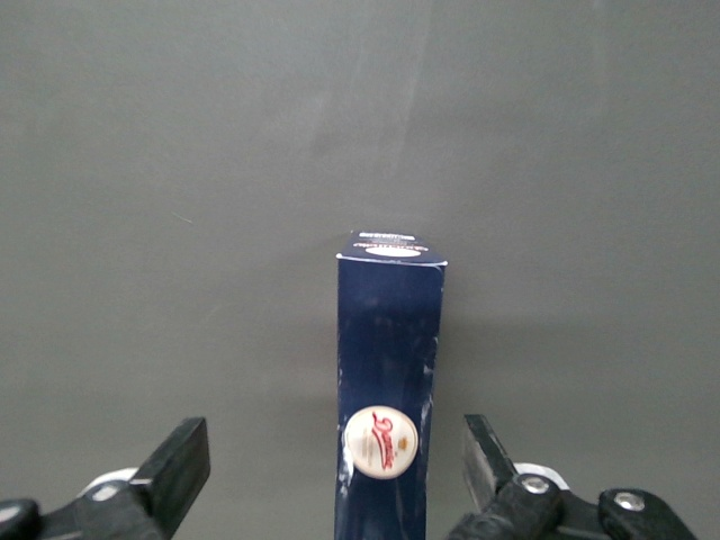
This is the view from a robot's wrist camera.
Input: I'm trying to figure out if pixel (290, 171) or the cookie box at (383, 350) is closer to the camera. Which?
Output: the cookie box at (383, 350)
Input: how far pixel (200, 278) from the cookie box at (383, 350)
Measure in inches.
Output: 6.9 inches
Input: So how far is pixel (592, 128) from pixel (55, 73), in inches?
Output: 12.5 inches
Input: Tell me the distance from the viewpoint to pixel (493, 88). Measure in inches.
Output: 9.9 inches
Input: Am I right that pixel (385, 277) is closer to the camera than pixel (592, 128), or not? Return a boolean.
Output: true
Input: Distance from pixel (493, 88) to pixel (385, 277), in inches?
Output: 6.8 inches
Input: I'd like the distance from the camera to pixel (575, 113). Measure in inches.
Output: 10.0 inches
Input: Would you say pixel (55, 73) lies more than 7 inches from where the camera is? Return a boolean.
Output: true
